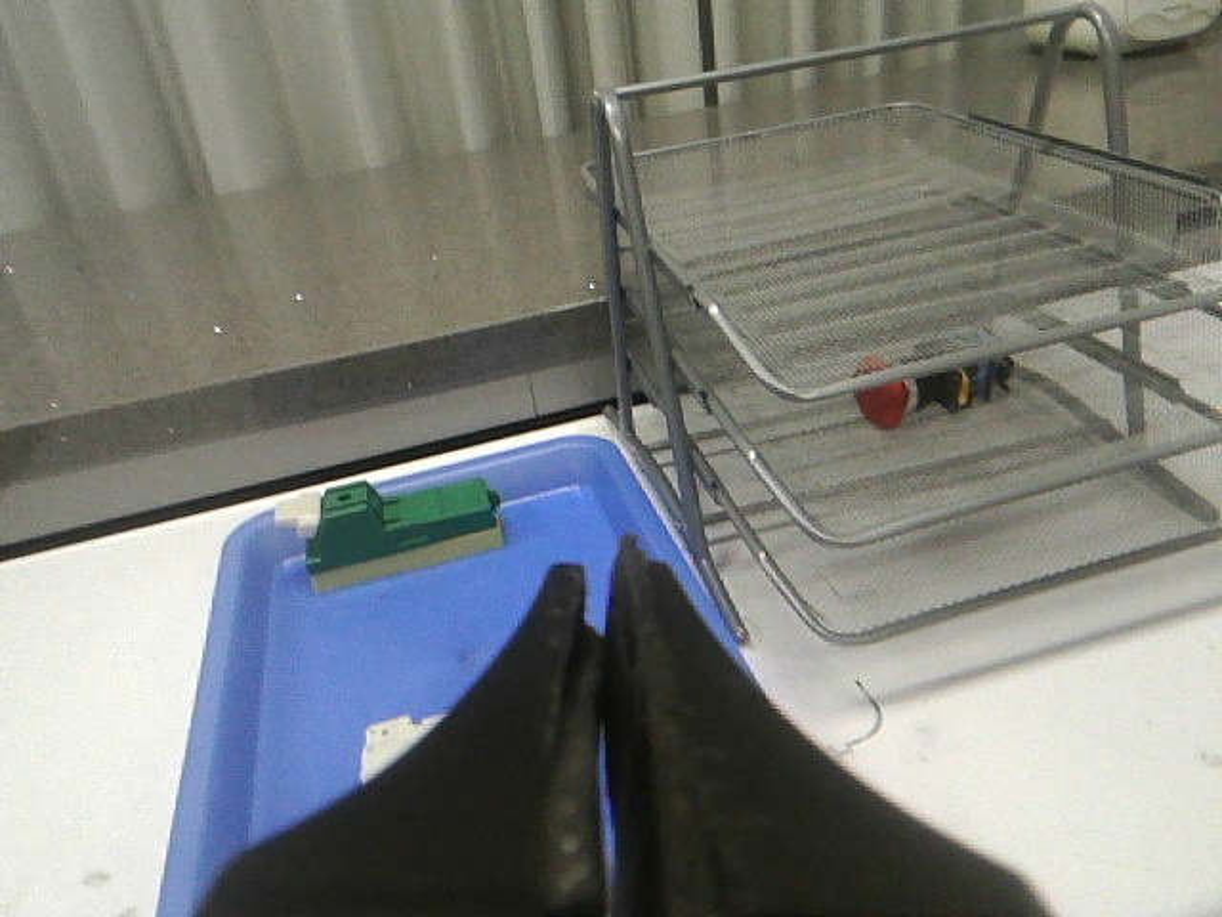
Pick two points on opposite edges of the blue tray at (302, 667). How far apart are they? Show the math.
Real size: about 27.0 cm
Opposite edges: (192, 729), (654, 510)
Size in pixels = sqrt((654 - 192)^2 + (729 - 510)^2) = 511 px
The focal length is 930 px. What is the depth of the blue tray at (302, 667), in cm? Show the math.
Depth = focal length * real size / size in pixels = 930 * 27.0 / 511 = 49.1 cm
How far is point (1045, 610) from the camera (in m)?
0.49
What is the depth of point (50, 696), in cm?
53.3
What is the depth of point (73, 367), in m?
0.72
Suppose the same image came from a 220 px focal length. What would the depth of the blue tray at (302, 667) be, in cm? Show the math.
Depth = focal length * real size / size in pixels = 220 * 27.0 / 511 = 11.6 cm
